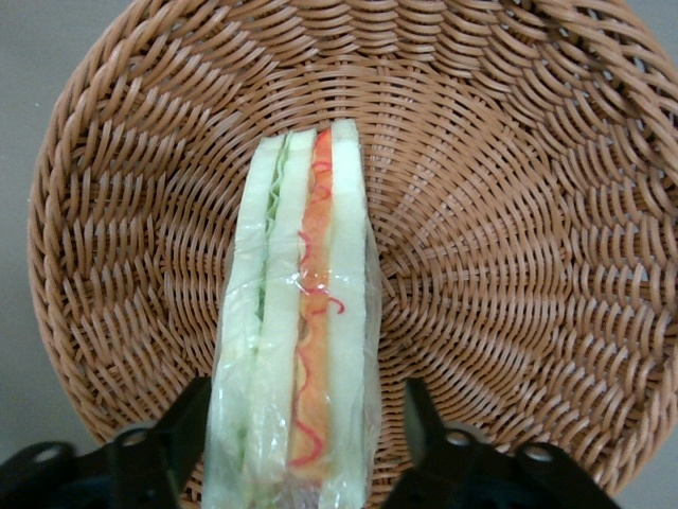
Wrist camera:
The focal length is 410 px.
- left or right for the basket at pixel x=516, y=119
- right
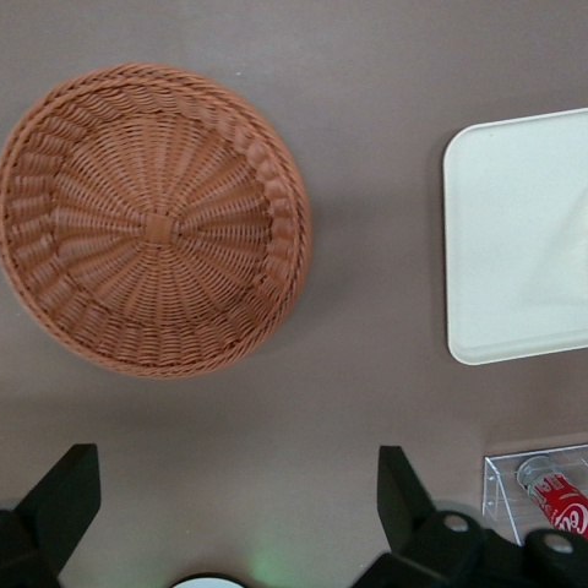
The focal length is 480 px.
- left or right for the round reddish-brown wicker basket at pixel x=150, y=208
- left
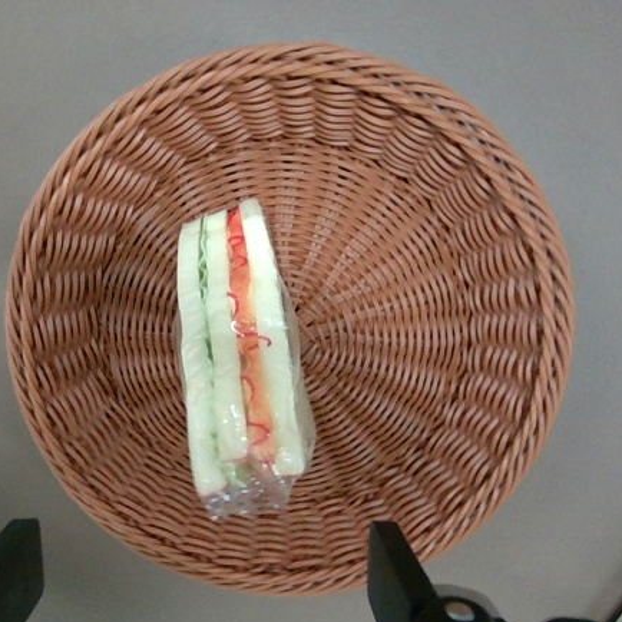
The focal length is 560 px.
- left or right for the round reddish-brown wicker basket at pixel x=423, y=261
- right
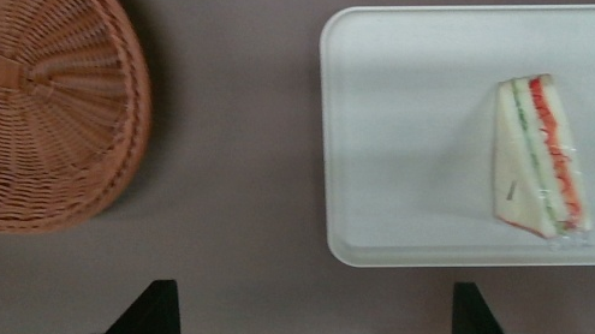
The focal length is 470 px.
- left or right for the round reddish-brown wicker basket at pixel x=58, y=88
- left
